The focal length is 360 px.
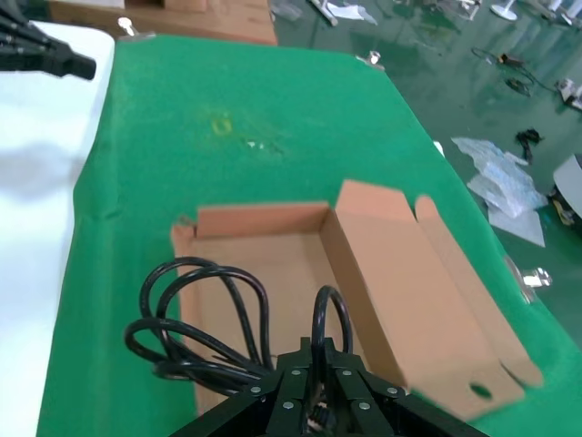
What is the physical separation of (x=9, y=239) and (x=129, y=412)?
24.3 cm

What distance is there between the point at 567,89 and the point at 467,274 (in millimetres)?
3594

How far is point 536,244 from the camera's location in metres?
1.77

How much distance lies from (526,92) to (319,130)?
3.20 meters

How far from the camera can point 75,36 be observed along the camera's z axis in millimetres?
670

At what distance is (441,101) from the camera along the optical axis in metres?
2.55

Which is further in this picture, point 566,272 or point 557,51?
point 557,51

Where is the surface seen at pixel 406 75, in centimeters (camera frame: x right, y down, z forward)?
(86.7, -110.6, 269.4)

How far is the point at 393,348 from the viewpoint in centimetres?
37.7

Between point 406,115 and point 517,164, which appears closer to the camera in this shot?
point 406,115

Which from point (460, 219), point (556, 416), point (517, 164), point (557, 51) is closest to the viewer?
point (556, 416)

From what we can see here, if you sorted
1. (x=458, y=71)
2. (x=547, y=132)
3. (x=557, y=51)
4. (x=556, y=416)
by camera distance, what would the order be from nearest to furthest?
(x=556, y=416), (x=547, y=132), (x=458, y=71), (x=557, y=51)

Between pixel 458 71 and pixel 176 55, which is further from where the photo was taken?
pixel 458 71

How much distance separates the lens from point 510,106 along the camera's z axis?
276.8 centimetres

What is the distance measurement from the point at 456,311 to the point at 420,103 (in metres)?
2.29

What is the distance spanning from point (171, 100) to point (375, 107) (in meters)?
0.42

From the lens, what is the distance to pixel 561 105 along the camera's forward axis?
303.6cm

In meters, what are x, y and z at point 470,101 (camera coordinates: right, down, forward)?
(1.337, -0.897, 2.662)

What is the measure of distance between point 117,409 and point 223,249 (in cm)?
20.3

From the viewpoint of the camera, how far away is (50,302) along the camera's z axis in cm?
36.9

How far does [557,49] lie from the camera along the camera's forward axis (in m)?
4.04

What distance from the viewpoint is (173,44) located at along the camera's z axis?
73.9cm

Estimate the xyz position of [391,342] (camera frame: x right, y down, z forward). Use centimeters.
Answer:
(10.6, 13.1, 38.2)
